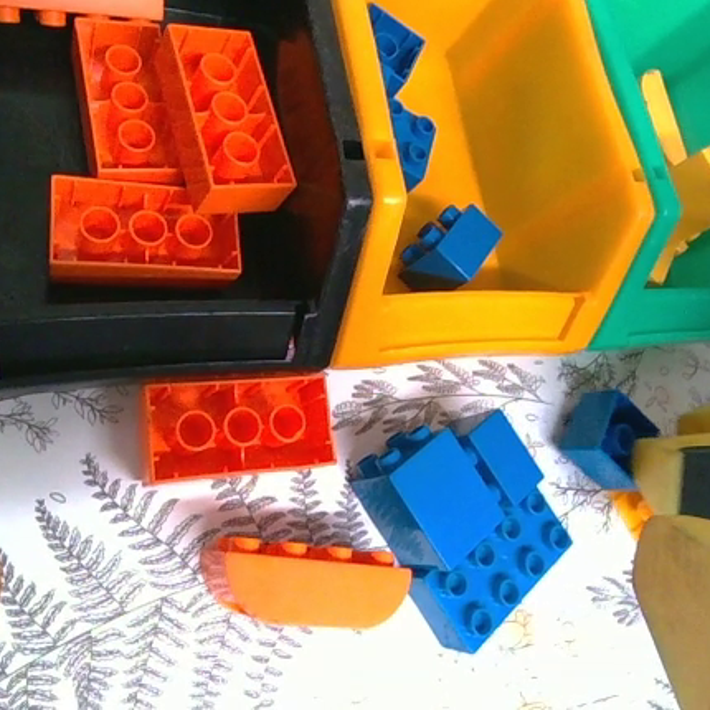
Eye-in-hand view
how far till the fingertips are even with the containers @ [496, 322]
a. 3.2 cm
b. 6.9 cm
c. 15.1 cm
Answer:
c.
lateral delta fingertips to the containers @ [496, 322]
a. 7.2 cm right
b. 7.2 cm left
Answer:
a.
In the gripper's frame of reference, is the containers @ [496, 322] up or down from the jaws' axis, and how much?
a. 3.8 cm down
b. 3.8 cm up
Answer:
a.
